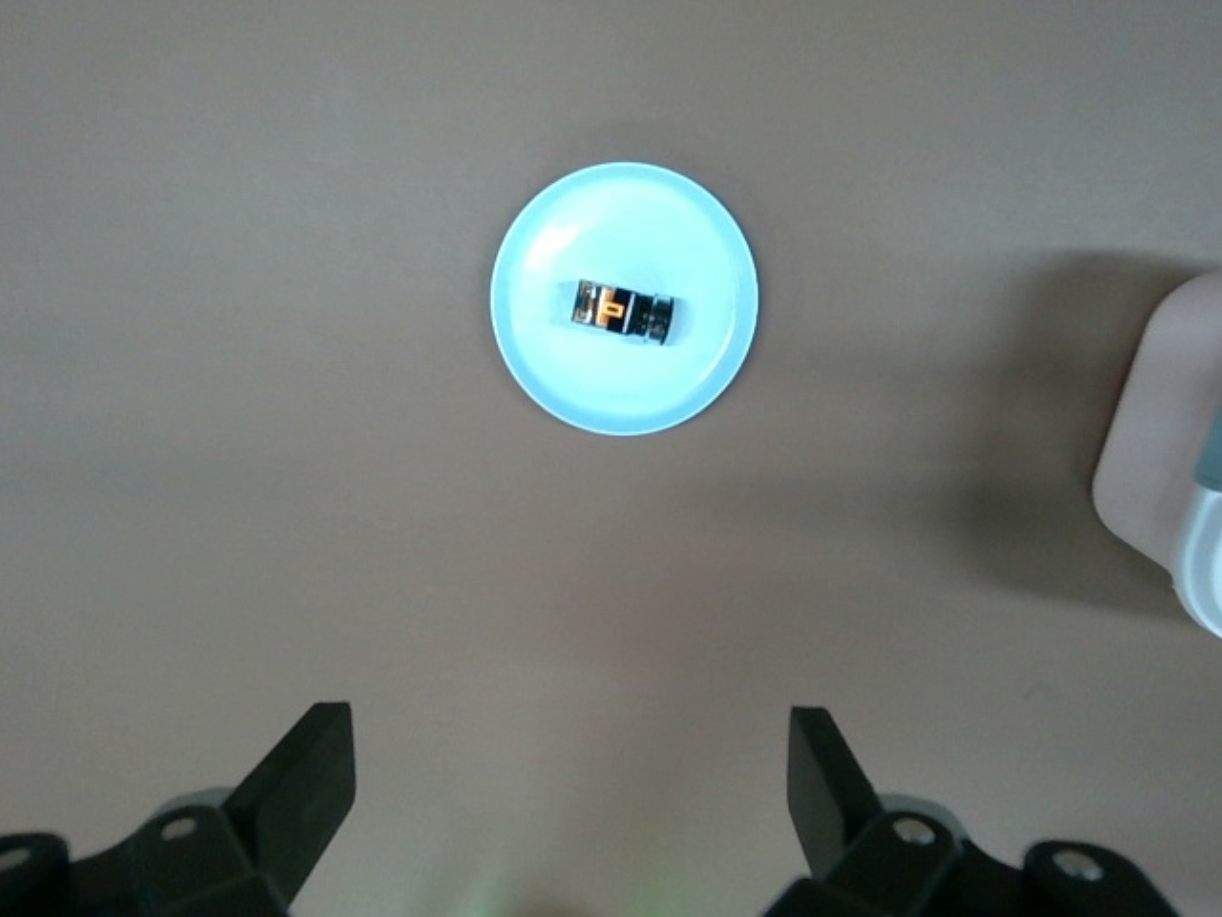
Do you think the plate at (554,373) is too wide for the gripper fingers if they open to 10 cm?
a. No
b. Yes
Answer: b
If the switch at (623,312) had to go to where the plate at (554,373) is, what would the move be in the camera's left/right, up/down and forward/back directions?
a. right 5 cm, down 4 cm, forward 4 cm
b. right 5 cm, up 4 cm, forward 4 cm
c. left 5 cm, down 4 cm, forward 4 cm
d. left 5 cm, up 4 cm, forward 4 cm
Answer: c
